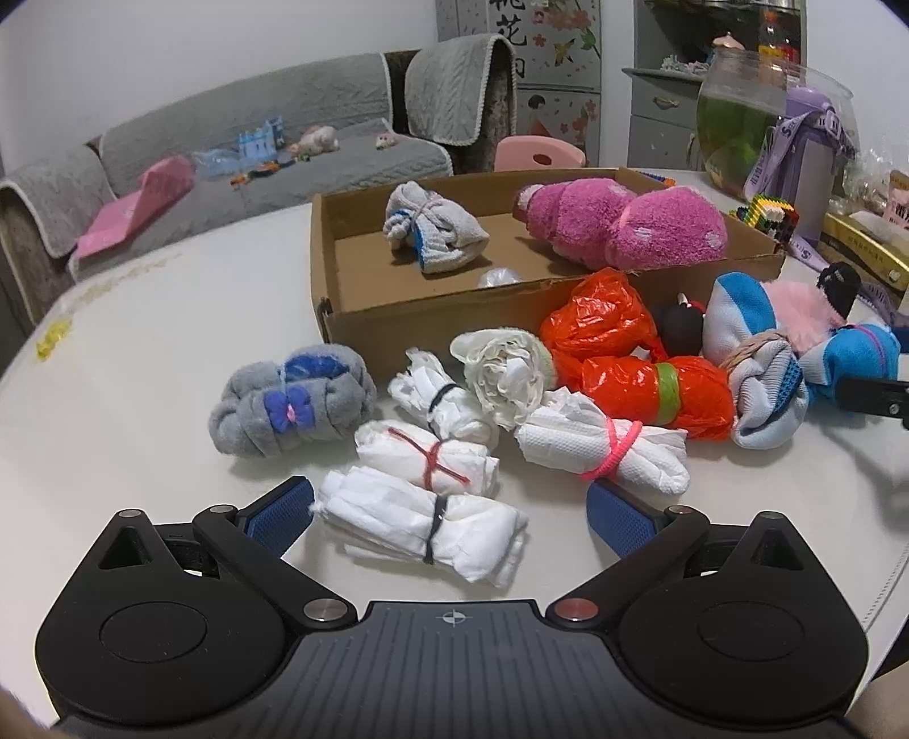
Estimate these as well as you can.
Input: The grey sock roll near (x=328, y=406) is fixed in place. Closer to the camera or farther from it: which way does the pink plush roll near (x=625, y=229) have to go to reach it?
Output: Closer
Input: Getting the grey-blue sock roll near (x=287, y=406) to the pink plush roll near (x=625, y=229) means moving it which way on screen, right or left?
Output: Right
Input: In camera depth, does carrying the pink plush roll near (x=625, y=229) to the grey-blue sock roll near (x=287, y=406) take it farther from the lens or closer to the lens?
Output: Closer
Input: Is the grey sock roll near (x=328, y=406) too wide relative to a 3 in gripper opening?
Output: No
Input: Toward the cardboard box near (x=432, y=318): must the grey-blue sock roll near (x=287, y=406) shift left or right in the frame?
Output: Right
Input: What horizontal direction, left or right, takes the pink plush roll near (x=625, y=229) to the grey sock roll near (x=328, y=406) in this picture?
Output: Left
Input: Is the grey sock roll near (x=328, y=406) located up or down from the pink plush roll near (x=625, y=229), as seen in the picture?
Output: Down
